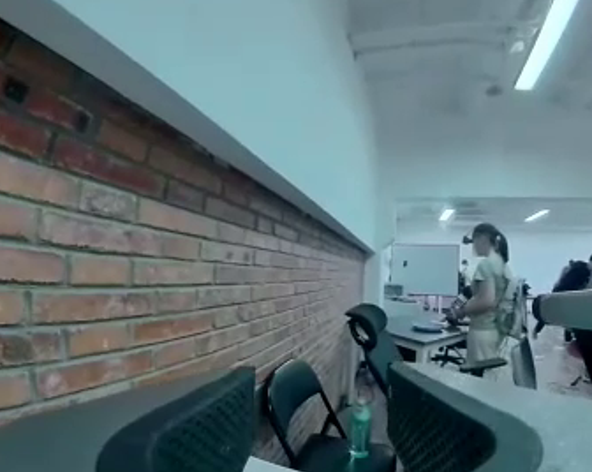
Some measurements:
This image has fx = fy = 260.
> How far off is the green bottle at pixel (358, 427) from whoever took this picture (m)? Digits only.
0.91
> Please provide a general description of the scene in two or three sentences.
The photo shows an indoor workspace with a brick wall on the left, black chairs, and a green bottle near the bottom centre. A person with dark hair tied back stands beside a table on the right, with a whiteboard behind. Bright linear lights hang from the pale ceiling, and the dark parts of the gripper are visible along the bottom edge.
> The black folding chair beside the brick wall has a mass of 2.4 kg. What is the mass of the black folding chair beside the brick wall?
The mass of the black folding chair is 2.4 kg.
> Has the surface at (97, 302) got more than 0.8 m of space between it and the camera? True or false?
False
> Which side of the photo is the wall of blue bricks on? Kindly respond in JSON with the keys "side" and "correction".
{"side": "left", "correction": "The bricks are reddish-brown and orange, not blue."}
